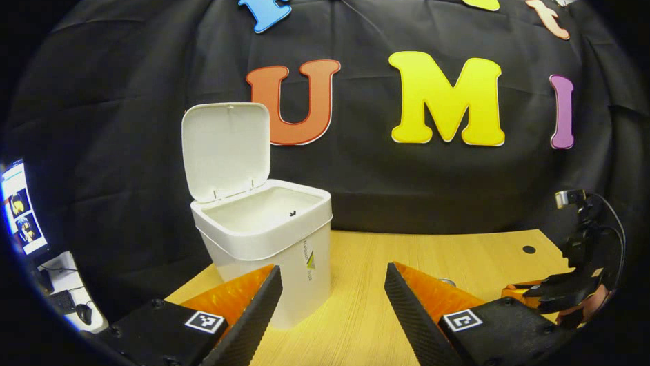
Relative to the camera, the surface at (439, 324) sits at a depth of 0.065 m.
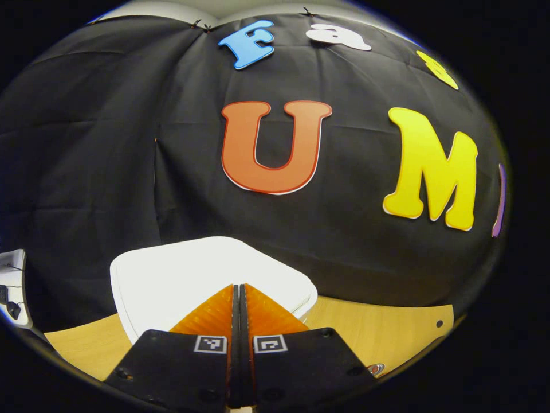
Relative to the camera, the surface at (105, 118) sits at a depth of 0.341 m.
